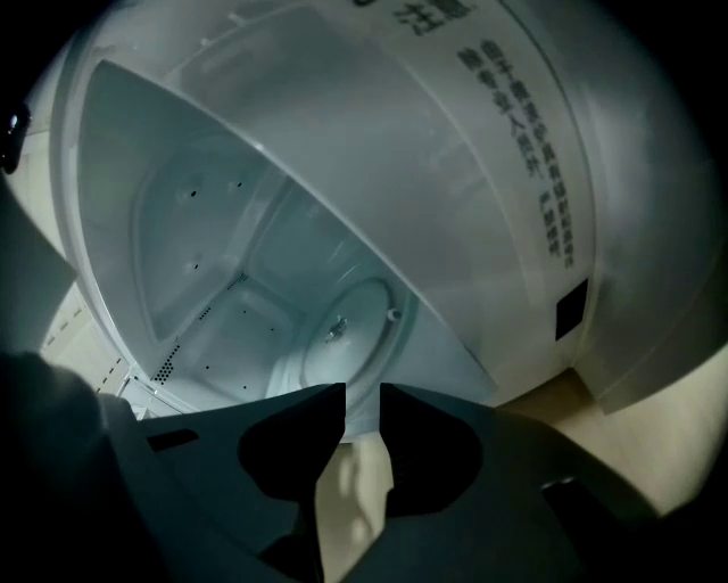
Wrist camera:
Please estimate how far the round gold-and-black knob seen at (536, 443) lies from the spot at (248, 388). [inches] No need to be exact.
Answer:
Not in the image
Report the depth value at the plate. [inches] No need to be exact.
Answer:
8
